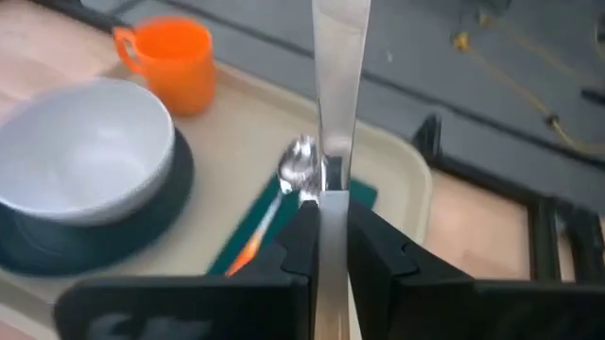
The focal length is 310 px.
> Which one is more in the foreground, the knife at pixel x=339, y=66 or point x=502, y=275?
Should be the knife at pixel x=339, y=66.
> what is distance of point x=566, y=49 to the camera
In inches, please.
101.3 in from the camera.
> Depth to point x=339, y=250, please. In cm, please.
Depth: 9.3 cm.
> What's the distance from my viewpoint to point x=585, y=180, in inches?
Depth: 68.5 in.
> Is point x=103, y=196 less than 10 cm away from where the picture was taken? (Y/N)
N
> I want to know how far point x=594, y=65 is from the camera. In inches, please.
It's about 98.1 in away.
